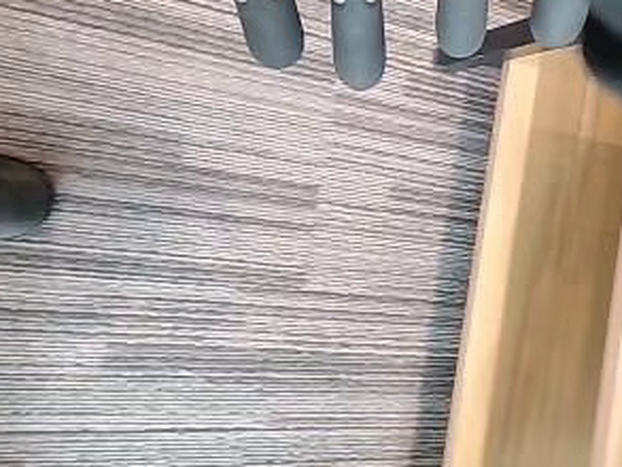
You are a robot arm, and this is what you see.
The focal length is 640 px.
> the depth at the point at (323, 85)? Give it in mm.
~573 mm
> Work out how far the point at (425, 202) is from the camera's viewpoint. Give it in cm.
~62.3 cm
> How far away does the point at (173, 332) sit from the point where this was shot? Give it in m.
~0.567 m
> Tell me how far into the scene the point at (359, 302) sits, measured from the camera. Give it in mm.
~617 mm
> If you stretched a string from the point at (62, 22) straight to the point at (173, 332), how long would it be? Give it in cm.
~26.4 cm
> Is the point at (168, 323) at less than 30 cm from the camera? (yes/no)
No
